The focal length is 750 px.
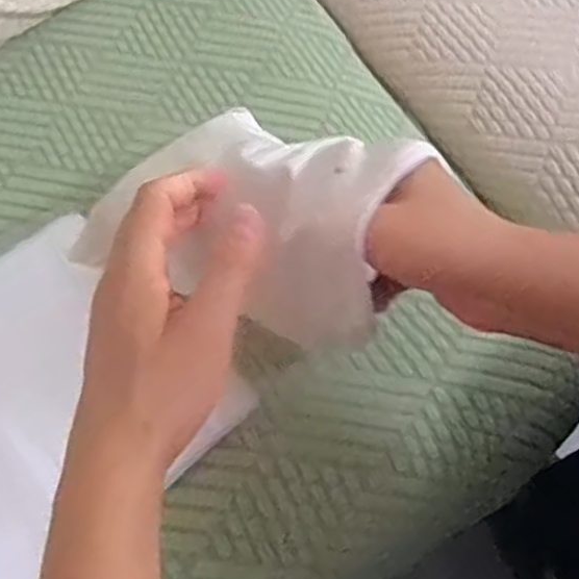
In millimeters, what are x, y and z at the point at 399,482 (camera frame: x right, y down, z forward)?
(69, 117, 475)

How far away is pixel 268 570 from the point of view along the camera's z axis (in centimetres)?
46.1

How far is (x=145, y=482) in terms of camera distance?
1.049 feet

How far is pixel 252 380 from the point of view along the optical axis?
49.3cm

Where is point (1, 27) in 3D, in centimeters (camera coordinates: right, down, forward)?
(-23.9, -22.1, 62.5)

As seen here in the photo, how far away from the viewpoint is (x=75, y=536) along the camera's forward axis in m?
0.311

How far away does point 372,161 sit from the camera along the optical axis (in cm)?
38.5

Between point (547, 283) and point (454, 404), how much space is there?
6.71 inches

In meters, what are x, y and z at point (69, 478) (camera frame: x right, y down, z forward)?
(-0.089, 0.075, 0.324)

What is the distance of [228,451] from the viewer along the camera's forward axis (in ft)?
1.568

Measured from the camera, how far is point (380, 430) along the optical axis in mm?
478

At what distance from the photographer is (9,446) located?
1.615 ft

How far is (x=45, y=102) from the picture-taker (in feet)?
2.041
